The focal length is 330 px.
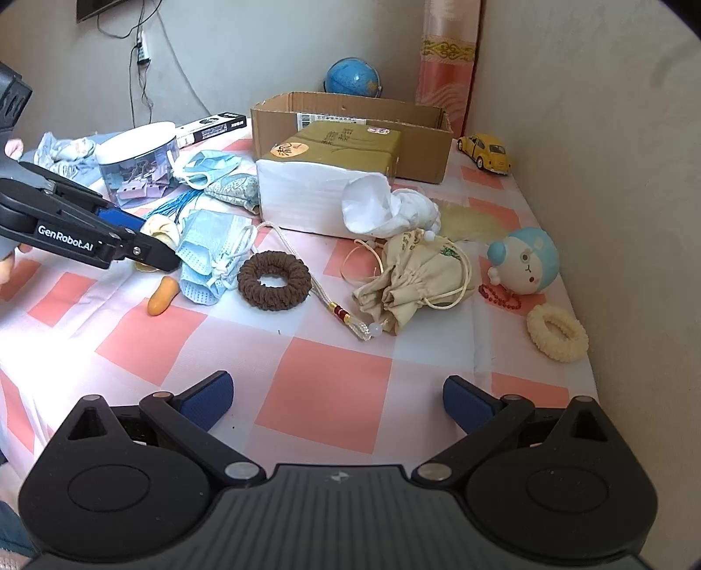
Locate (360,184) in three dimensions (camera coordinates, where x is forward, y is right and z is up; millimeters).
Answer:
(190, 11, 70)

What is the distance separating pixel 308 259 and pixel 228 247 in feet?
0.196

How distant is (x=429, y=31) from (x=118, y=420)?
986mm

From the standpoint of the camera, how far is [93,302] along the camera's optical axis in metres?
0.186

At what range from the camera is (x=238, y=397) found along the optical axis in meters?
0.148

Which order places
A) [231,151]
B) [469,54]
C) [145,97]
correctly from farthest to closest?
1. [145,97]
2. [469,54]
3. [231,151]

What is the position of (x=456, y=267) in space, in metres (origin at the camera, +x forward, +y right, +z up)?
(0.178, 0.065, 0.019)

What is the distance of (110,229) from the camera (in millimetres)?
141

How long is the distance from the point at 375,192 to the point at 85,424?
0.616 ft

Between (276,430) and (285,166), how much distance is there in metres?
0.176

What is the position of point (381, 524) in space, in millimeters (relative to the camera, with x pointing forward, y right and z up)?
(43, 6, -36)

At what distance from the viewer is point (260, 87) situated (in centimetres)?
117.7

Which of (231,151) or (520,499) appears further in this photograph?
(231,151)

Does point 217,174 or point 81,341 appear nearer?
point 81,341

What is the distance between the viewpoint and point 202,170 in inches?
11.29

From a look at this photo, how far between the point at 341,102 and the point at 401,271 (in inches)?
14.16

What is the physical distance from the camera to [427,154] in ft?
1.036

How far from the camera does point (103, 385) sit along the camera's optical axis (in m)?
0.141

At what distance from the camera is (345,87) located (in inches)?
38.08

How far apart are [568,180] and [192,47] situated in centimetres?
159.5

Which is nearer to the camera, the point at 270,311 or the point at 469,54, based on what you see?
the point at 270,311

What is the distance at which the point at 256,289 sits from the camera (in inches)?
7.40

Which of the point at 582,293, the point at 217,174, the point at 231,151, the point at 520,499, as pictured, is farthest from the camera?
the point at 231,151
